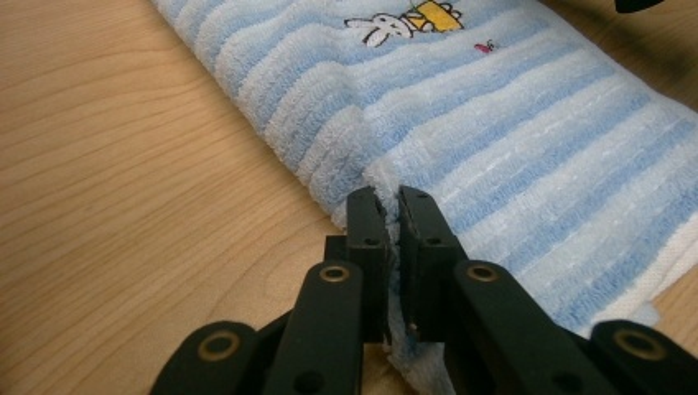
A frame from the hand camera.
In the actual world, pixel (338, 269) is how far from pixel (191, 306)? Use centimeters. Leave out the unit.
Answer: 5.7
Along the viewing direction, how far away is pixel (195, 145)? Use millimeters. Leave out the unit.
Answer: 132
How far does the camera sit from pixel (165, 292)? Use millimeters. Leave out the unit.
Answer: 105
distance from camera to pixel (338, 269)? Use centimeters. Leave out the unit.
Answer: 7.2
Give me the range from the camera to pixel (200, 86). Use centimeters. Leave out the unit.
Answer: 14.8
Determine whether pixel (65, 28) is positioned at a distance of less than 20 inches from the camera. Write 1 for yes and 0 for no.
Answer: 1
